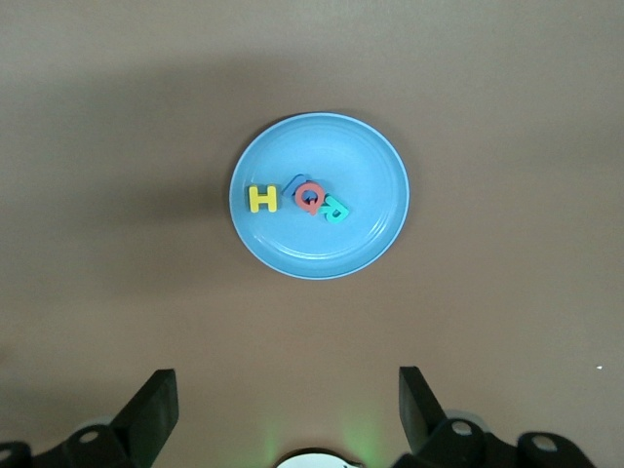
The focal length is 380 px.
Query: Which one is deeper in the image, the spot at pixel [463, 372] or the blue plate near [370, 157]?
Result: The spot at pixel [463, 372].
